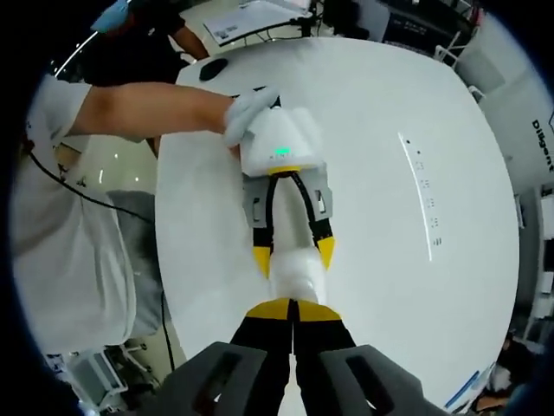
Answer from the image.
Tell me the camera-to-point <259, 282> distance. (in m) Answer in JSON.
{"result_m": 0.311}
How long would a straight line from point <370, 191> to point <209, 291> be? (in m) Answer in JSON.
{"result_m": 0.367}
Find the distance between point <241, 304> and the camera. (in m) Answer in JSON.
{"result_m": 0.304}
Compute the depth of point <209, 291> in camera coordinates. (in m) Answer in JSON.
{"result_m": 0.307}
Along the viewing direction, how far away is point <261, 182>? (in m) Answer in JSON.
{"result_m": 0.226}
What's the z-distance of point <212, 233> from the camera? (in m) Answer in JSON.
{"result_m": 0.328}
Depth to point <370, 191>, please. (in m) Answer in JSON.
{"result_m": 0.326}
